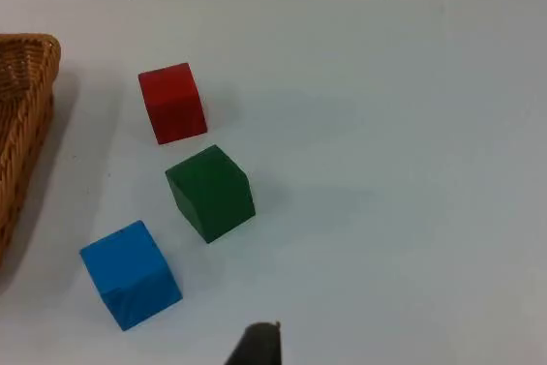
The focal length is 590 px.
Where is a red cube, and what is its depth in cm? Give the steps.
Location: (172, 102)
Edge pixels: (163, 68), (182, 139)
Apparent span = √((182 − 163)² + (139 − 68)²) = 73 px
True span ≈ 6.9 cm
Distance from the camera = focal length × true span / apparent span = 590 × 6.9 / 73 = 55.8 cm
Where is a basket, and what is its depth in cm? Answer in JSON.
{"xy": [26, 62], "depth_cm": 59.2}
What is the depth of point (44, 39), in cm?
58.2
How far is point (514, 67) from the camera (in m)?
0.611
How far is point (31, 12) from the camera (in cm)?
73.6
